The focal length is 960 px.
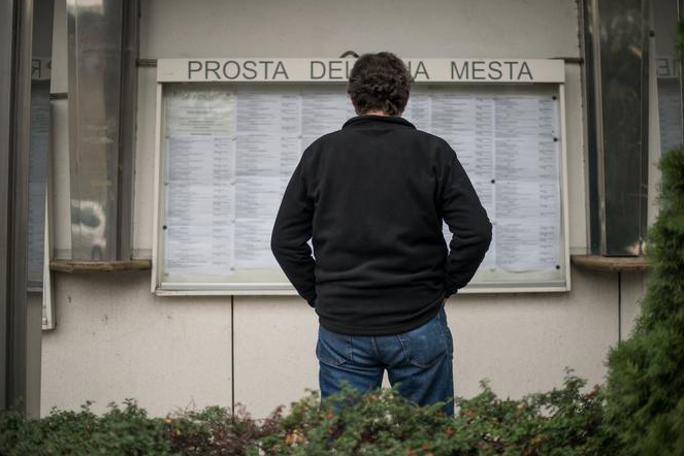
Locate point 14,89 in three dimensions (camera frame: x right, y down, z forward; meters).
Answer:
(-1.25, -0.53, 3.67)

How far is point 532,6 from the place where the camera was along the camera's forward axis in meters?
5.51

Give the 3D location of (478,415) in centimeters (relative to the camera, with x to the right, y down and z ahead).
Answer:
(41, 57, 291)

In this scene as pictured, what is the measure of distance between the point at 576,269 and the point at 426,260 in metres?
2.45

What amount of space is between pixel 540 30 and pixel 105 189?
2.62 m

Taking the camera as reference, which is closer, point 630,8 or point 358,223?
point 358,223

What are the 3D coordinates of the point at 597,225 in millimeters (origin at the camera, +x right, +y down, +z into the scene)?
(1431, -14, 5384)

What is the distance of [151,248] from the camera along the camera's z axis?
5503 millimetres

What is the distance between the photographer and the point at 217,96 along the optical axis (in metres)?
5.47

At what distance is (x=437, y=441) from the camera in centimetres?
269

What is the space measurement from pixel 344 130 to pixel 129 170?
93.1 inches

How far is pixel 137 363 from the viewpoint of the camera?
18.3 feet

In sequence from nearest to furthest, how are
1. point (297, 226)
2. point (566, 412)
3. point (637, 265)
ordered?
point (566, 412), point (297, 226), point (637, 265)

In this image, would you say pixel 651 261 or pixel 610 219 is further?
pixel 610 219

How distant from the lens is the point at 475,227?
3.34 meters

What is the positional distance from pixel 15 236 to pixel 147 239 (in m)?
1.84

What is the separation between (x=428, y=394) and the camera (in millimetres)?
3356

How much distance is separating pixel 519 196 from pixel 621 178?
57cm

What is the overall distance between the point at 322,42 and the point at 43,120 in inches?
84.0

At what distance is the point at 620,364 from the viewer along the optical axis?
242 centimetres

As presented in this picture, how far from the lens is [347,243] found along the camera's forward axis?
3.30 metres

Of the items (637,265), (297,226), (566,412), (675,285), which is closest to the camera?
(675,285)

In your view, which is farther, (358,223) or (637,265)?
(637,265)
